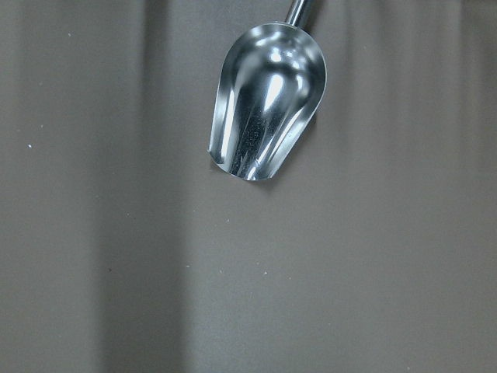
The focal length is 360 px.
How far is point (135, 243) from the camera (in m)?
0.373
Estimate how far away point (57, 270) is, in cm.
37.0
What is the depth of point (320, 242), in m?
0.381
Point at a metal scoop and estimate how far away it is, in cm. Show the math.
Location: (273, 74)
Edge pixels: (253, 180), (284, 23)
Span in the image = sqrt((284 - 253)^2 + (180 - 23)^2) = 160 px
Real span: about 15.1 cm
Distance from the camera = focal length * real span / span in the image = 360 * 15.1 / 160 = 34.0 cm
